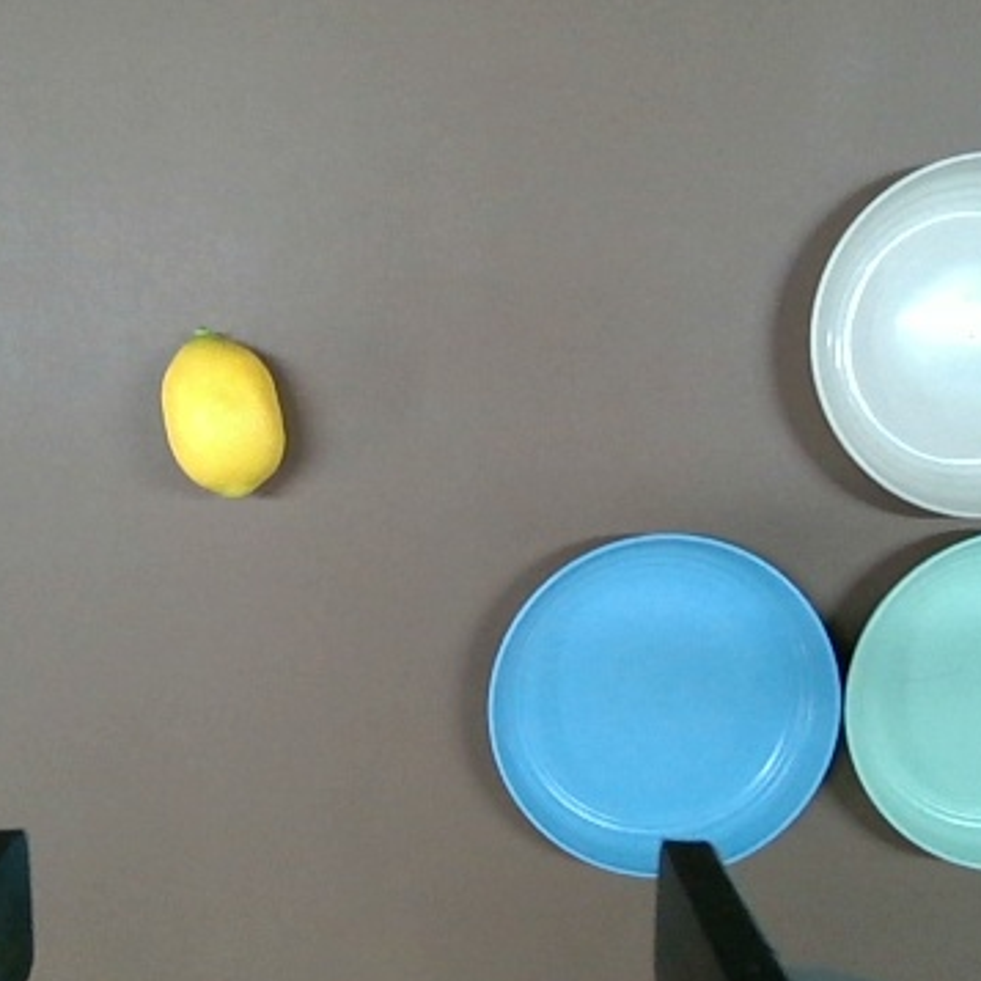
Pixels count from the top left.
| finger alignment to the lemon at <218, 394> | 9 cm to the left, 8 cm up |
| the lemon at <218, 394> along-axis offset from fingertips | 39 cm |
